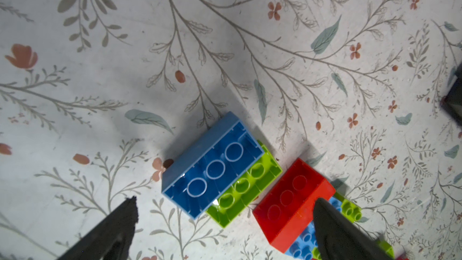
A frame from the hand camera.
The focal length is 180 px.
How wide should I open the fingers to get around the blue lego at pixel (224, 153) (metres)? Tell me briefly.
0.036 metres wide.

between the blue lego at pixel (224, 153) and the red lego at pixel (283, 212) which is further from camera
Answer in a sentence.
That would be the red lego.

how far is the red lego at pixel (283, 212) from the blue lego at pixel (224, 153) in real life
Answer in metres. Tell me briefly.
Roughly 0.075 metres in a straight line.

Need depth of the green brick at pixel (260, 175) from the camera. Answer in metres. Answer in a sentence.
I'd say 0.142 metres.

